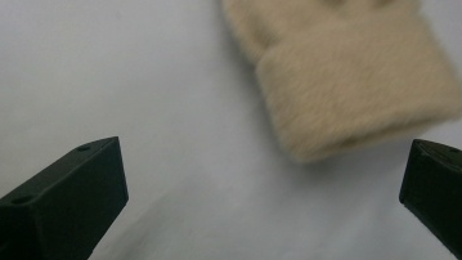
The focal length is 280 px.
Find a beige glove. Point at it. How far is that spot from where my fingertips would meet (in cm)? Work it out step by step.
Where the fingertips would meet: pixel (270, 159), depth ~ 11.2 cm
Beige glove: pixel (358, 77), depth ~ 11.6 cm
Ahead = object depth - fingertip depth = 11.6 - 11.2 = 0.4 cm
Right of the fingertips ~ 3.7 cm
Down from the fingertips ~ -3.4 cm
Distance = sqrt(ahead**2 + right**2 + down**2) = sqrt(0.4**2 + 3.7**2 + (-3.4)**2) = 5.0 cm
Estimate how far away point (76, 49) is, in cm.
15.6
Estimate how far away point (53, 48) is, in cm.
15.4
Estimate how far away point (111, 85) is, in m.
0.148
